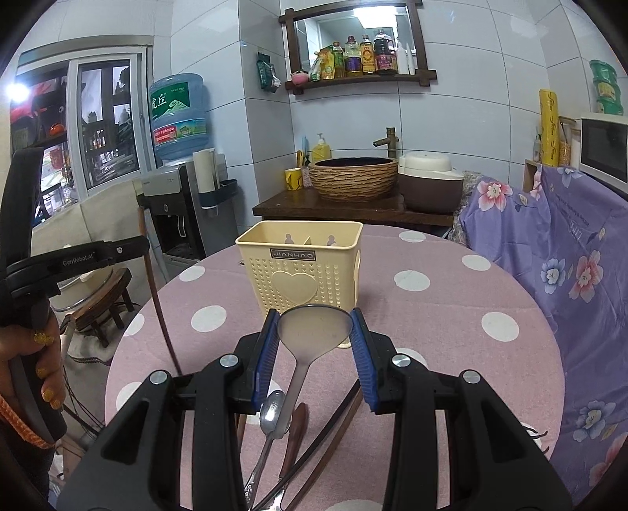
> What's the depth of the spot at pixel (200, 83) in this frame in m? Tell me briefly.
Somewhere near 0.787 m.
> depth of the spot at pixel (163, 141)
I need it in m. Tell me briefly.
About 0.785 m.
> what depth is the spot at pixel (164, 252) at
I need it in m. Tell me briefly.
I'd say 1.050 m.
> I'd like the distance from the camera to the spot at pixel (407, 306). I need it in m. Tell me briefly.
About 0.369 m.
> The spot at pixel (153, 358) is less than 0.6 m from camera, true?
Yes.
